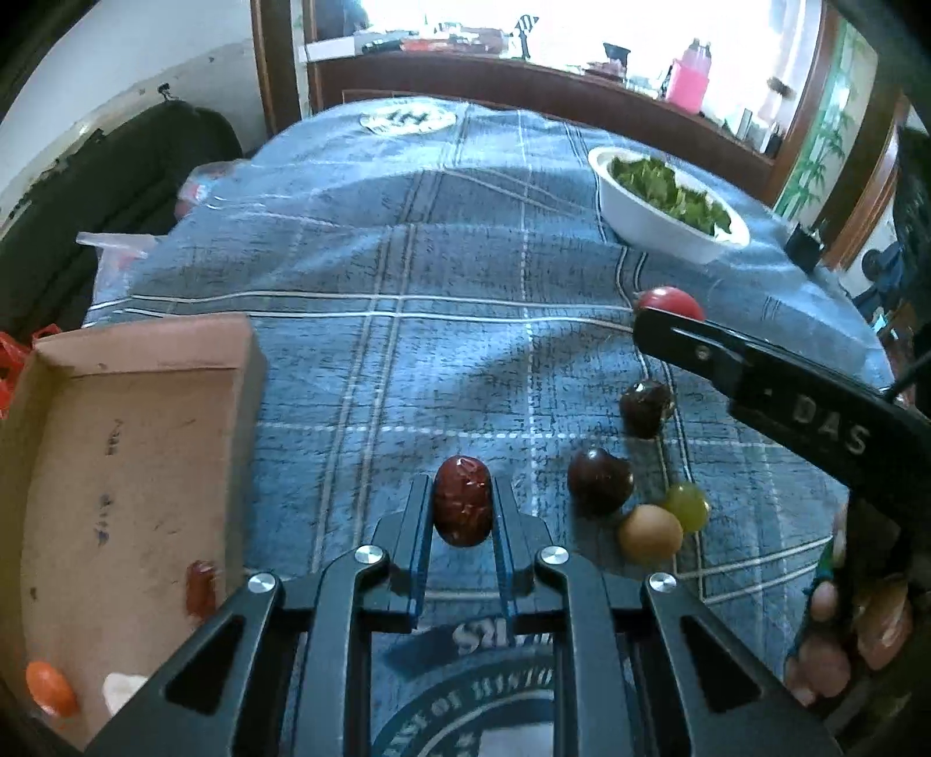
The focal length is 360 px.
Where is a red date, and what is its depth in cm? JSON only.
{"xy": [463, 501], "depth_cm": 10.8}
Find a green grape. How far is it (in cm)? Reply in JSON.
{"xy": [688, 505], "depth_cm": 12.9}
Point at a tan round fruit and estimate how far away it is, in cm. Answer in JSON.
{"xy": [650, 533], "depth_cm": 12.0}
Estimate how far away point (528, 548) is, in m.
0.08
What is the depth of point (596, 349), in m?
0.19
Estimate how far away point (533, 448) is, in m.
0.16
